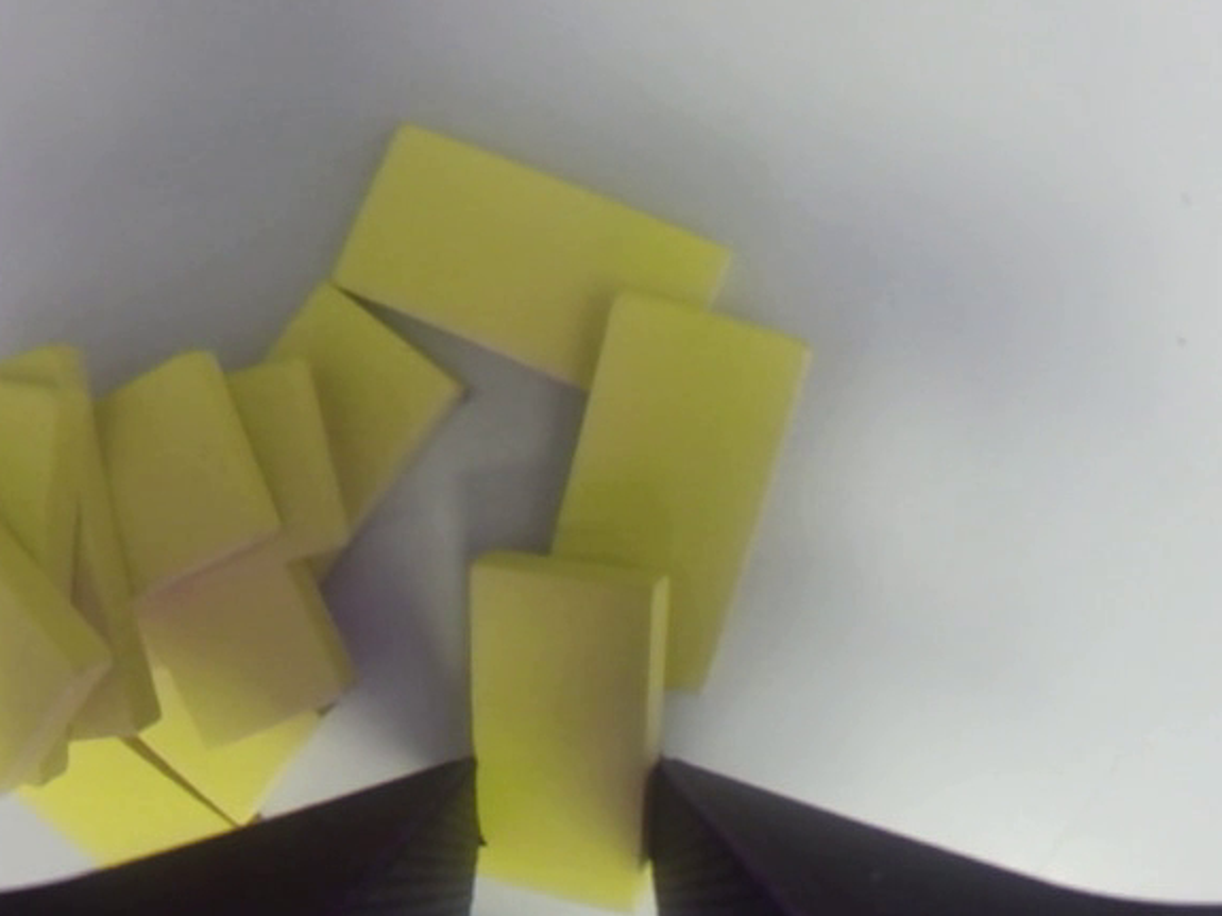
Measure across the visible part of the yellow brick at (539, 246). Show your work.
Actual size ≈ 2.1 cm
Opposite edges: (497, 349), (565, 184)
Size in the image = √((565 − 497)² + (349 − 184)²) = 178 px
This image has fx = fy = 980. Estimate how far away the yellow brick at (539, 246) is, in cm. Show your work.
Depth = focal length × actual size ÷ size in the image = 980 × 2.1 ÷ 178 = 11.6 cm
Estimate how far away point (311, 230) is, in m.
0.114
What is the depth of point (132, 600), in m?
0.100
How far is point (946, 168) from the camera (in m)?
0.105
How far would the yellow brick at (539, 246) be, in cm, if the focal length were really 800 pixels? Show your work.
Depth = focal length × actual size ÷ size in the image = 800 × 2.1 ÷ 178 = 9.4 cm
